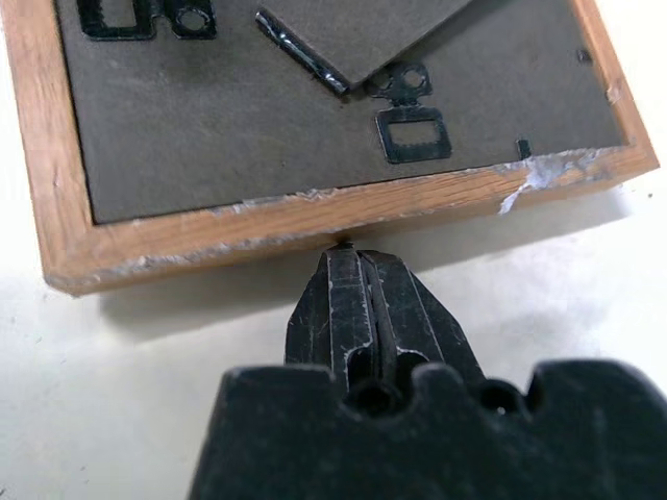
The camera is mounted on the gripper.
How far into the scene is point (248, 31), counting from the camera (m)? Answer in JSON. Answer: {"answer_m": 0.100}
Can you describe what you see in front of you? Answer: A wooden picture frame is lying face down on a white surface, with its dark backing, black metal hangers and part of a fold-out stand showing. The wood is scuffed along the edge nearest to me. My black gripper is at the bottom of the view, with its fingertips right by that edge.
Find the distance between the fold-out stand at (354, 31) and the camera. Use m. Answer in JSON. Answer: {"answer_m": 0.107}
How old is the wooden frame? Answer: I can't tell the frame's age from a photo.
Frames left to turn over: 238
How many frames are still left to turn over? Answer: 238 frames
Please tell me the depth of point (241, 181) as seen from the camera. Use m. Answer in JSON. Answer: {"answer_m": 0.094}
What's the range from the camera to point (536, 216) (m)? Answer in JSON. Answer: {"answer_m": 0.141}
